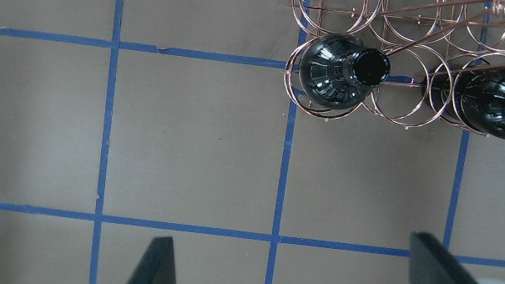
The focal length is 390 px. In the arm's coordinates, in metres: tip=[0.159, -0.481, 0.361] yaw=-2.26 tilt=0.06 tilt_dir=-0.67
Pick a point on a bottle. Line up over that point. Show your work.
Bottle: at (357, 67)
Where the gripper would land: (271, 134)
Offset right in the image: about 0.054 m
Offset up in the image: about 0.077 m
Image right, in the arm's axes = (cos(yaw), sin(yaw)) = (cos(-2.26), sin(-2.26)) = (-0.636, -0.772)
Image up, in the arm's axes = (-sin(yaw), cos(yaw)) = (0.772, -0.636)
Move = offset right * image right + offset up * image up = 0.054 * (-0.636, -0.772) + 0.077 * (0.772, -0.636) = (0.025, -0.091) m
Goal = tip + move = (0.159, -0.481) + (0.025, -0.091) = (0.184, -0.572) m
Length of the move = sqrt(0.025^2 + (-0.091)^2) = 0.094 m
Already lined up (within 0.02 m)? 0.094 >= 0.02, so no
